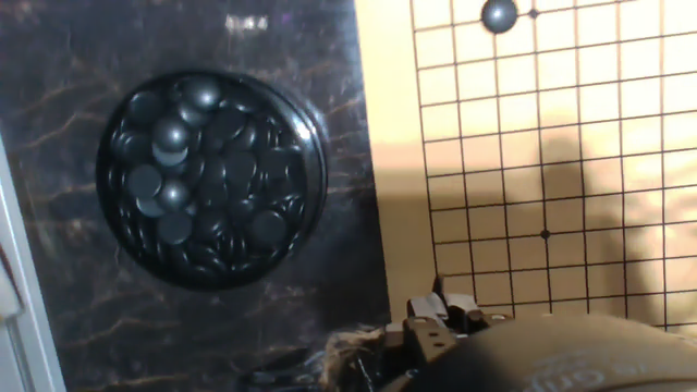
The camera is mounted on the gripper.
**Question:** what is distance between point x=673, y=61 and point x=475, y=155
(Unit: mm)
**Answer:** 125 mm

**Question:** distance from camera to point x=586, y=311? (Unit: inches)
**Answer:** 12.8 in

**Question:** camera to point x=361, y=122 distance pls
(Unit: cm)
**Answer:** 31.9 cm

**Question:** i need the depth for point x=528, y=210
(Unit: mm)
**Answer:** 317 mm

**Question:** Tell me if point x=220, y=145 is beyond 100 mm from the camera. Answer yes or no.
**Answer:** yes

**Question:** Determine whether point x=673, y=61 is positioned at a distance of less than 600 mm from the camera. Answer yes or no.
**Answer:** yes

